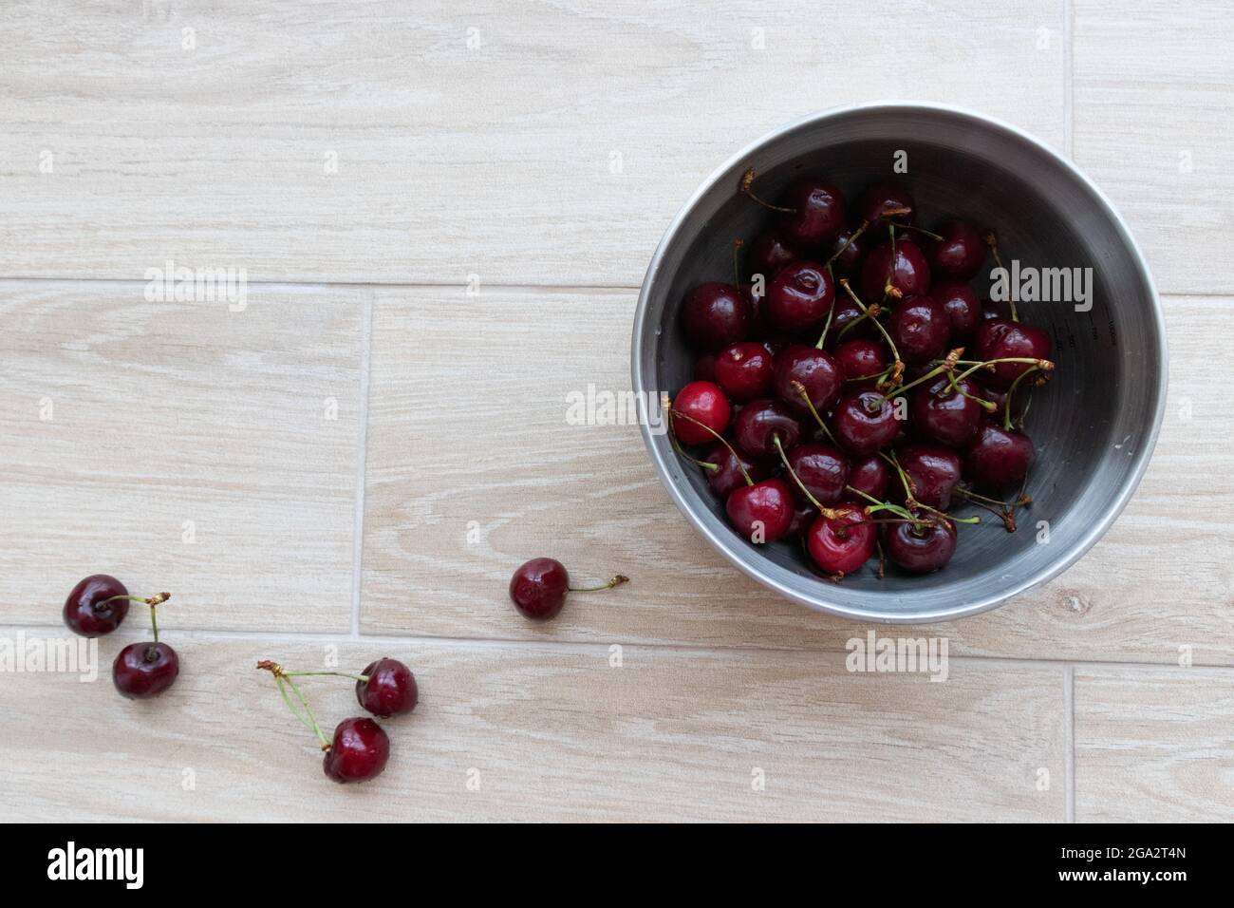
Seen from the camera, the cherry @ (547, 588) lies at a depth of 59.6 cm.
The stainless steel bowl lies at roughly 56.7 cm from the camera.
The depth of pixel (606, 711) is 61.6 cm.
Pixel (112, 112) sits 63.0 cm from the camera.
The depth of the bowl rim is 52.9 cm.
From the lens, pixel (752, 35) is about 62.1 cm away.
